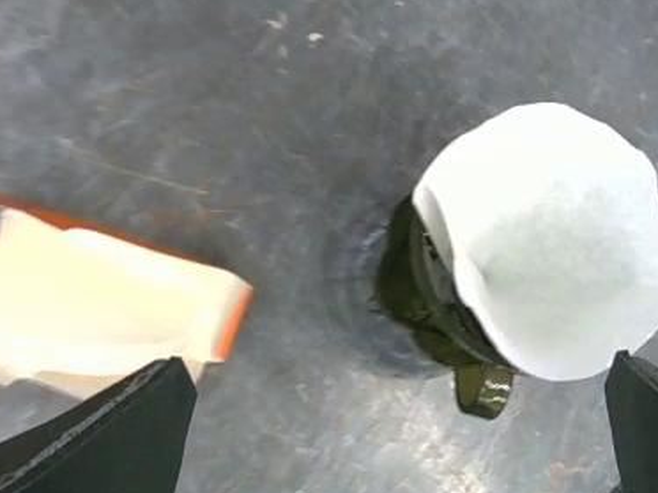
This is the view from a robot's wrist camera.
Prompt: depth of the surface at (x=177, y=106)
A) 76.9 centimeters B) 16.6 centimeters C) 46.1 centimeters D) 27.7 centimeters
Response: C

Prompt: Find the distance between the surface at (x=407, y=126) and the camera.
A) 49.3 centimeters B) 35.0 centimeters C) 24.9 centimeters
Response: A

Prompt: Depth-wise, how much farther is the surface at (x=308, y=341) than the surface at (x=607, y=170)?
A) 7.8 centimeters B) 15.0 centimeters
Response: B

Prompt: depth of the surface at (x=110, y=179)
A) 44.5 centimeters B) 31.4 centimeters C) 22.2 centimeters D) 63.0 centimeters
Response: A

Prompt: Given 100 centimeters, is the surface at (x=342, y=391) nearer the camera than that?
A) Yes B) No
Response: A

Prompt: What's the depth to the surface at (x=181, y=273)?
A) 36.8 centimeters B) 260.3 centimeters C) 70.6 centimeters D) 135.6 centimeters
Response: A

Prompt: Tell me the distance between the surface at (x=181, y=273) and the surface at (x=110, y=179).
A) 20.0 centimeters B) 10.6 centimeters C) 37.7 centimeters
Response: B

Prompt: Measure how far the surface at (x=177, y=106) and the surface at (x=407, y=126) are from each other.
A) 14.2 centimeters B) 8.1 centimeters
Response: A

